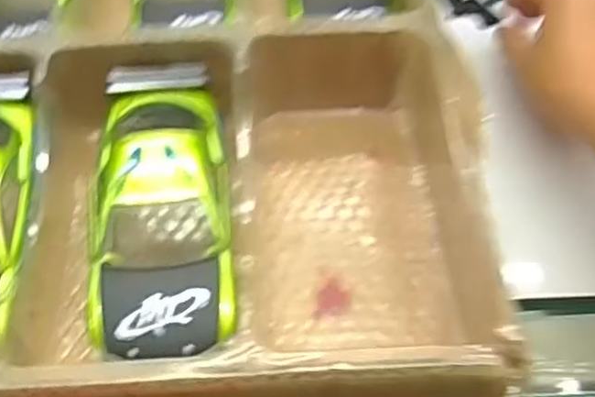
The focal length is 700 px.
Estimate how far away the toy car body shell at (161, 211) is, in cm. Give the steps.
Edge pixels: (145, 68), (163, 359)
Actual span: about 11.2 cm
Span in the image = sqrt((163 - 145)^2 + (359 - 68)^2) = 292 px
Depth = focal length * actual span / span in the image = 700 * 11.2 / 292 = 26.8 cm
